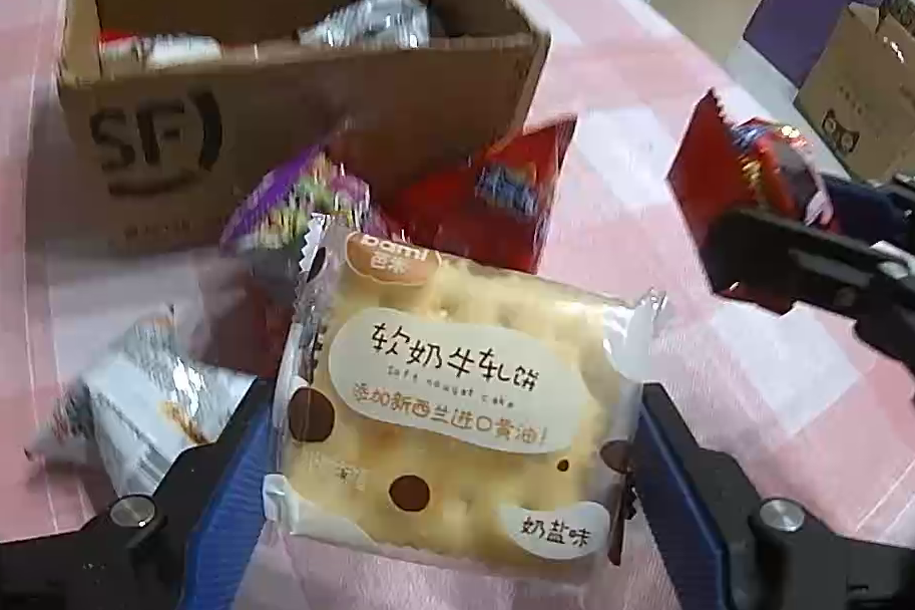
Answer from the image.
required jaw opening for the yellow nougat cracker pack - 66 millimetres.
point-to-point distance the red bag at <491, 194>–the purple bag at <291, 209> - 117 millimetres.
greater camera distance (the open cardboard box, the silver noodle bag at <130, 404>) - The open cardboard box.
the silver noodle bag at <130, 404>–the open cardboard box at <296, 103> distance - 160 millimetres.
